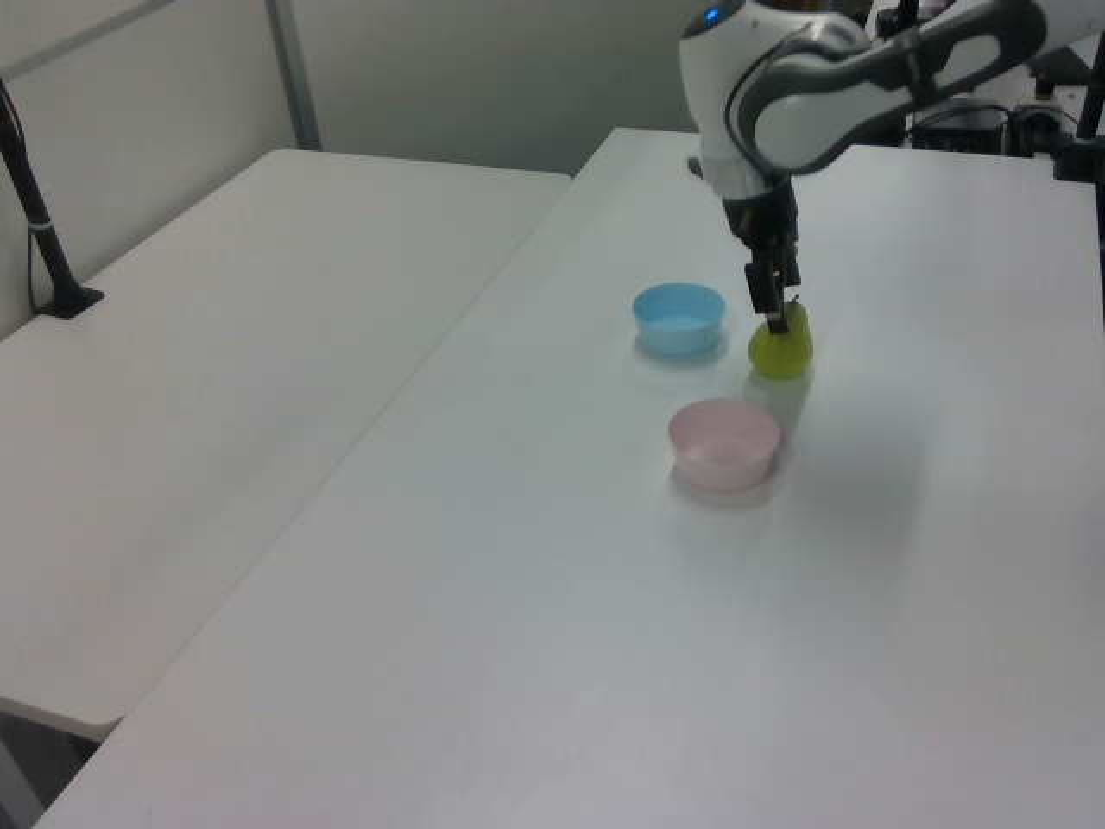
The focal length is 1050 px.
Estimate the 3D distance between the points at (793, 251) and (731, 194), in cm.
14.6
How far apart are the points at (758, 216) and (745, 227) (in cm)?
2.0
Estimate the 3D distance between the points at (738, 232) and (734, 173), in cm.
7.8
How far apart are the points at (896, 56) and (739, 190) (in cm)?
23.8
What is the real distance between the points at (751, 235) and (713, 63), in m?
0.195
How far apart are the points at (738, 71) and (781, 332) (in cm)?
29.7
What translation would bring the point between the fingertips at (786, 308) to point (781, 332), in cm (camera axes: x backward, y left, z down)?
4.3, 1.5, 3.1
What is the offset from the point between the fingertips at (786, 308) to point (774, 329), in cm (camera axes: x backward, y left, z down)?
4.5, 2.3, 2.7
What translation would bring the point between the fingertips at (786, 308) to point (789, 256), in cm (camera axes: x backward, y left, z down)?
-0.6, -0.5, -6.0
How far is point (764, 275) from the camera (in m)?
1.109
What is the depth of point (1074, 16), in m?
0.842
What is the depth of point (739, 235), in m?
1.130
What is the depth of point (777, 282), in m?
1.142
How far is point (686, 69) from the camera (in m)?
1.026
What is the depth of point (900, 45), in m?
0.873
